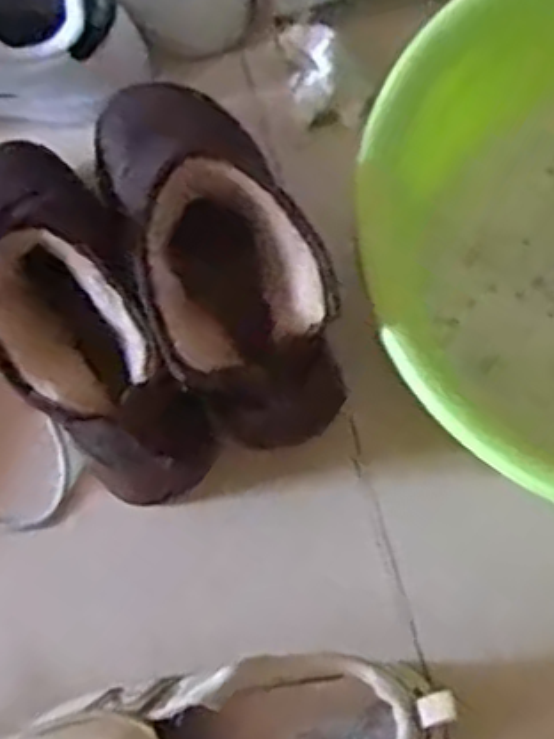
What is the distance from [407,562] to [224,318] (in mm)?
190

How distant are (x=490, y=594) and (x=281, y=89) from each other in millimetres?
391

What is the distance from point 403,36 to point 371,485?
34.3 cm

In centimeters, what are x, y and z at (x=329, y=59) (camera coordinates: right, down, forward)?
(3.8, -21.2, 78.5)

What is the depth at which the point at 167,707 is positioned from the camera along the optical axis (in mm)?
593

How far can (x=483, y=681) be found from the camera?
64.3cm

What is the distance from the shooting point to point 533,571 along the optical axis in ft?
2.209

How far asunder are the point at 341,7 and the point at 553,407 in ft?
1.136

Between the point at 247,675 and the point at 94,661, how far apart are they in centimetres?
17.0

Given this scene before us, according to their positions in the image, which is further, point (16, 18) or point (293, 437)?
point (16, 18)

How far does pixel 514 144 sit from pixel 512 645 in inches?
12.57

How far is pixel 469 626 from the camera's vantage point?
654 millimetres

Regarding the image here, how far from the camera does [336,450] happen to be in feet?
2.413

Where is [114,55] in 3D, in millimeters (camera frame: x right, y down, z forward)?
(-113, -218, 812)

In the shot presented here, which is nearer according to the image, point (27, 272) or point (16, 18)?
point (27, 272)

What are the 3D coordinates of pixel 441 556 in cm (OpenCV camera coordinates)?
(10.4, 11.9, 67.5)

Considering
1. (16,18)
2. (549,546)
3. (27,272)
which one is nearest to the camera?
(27,272)

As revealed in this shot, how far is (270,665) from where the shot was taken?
58.8 cm

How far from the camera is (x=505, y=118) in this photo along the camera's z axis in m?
0.712

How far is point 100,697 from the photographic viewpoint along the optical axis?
615 millimetres

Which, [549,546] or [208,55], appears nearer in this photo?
[549,546]

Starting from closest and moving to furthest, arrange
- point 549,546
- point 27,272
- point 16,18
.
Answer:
point 27,272 < point 549,546 < point 16,18

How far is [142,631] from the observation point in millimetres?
727
